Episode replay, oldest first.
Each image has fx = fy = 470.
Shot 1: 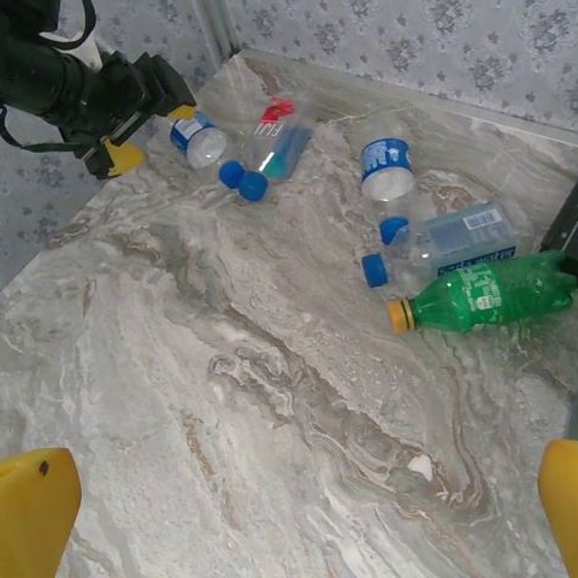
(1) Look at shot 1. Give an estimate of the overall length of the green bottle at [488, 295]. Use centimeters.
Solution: 15.8
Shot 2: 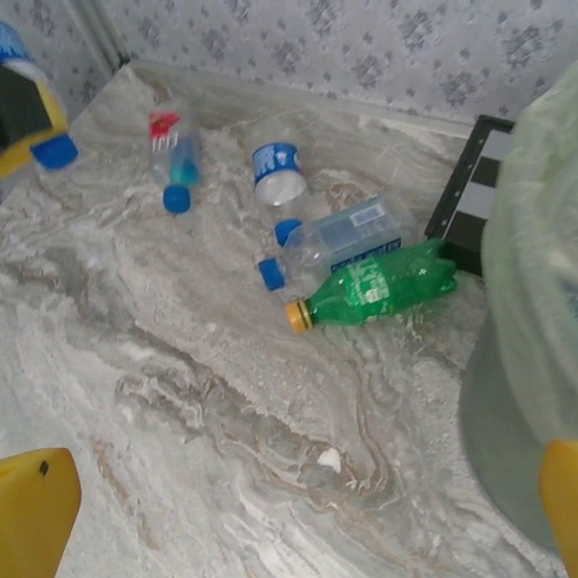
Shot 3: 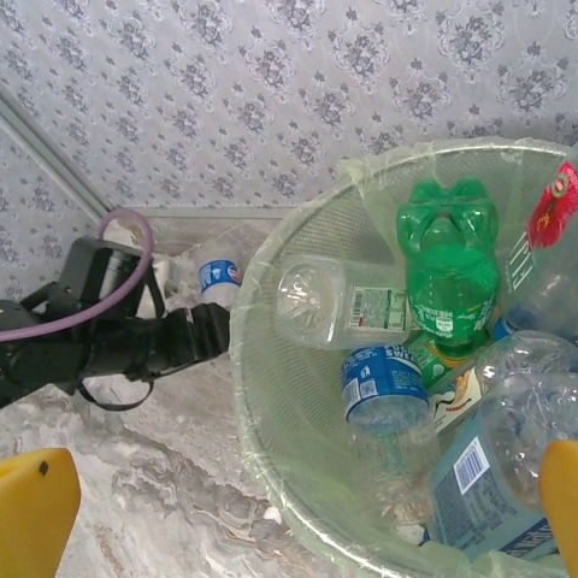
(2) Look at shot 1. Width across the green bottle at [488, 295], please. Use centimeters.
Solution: 5.3
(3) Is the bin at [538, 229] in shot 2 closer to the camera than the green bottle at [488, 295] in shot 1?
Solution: Yes.
